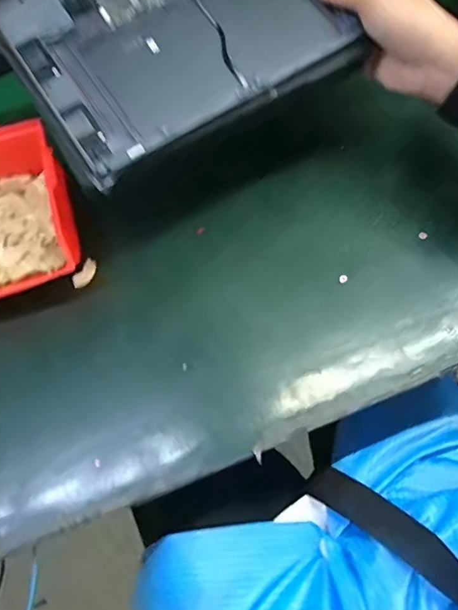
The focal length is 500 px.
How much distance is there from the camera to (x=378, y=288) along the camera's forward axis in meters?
0.406

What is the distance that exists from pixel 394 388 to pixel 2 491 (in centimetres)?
28.8

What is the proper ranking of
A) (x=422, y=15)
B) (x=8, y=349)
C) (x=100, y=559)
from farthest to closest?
(x=100, y=559)
(x=8, y=349)
(x=422, y=15)

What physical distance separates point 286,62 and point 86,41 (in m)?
0.149

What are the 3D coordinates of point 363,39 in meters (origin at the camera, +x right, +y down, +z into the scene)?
(0.104, -0.207, 0.373)

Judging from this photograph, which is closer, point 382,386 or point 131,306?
point 382,386

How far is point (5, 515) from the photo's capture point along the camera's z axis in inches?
14.05

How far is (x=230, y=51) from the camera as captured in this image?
0.367 m

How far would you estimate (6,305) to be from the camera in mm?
413

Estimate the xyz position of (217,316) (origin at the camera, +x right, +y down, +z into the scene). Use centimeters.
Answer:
(-0.9, 0.9, 41.1)

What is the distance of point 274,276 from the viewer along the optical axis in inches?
16.28

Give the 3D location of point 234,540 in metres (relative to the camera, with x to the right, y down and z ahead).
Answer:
(0.005, 0.195, 0.431)

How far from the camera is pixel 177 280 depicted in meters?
0.422

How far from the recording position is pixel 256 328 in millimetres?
405

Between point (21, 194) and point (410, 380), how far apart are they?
1.172 ft

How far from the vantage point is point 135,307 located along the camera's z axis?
41.8 cm

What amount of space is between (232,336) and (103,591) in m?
0.867

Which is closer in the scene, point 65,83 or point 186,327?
point 65,83

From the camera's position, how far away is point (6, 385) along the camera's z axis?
0.396 metres

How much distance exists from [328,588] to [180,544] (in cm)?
13.2

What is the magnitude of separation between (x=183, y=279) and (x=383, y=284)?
167 mm

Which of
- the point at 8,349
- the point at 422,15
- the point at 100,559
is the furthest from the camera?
the point at 100,559
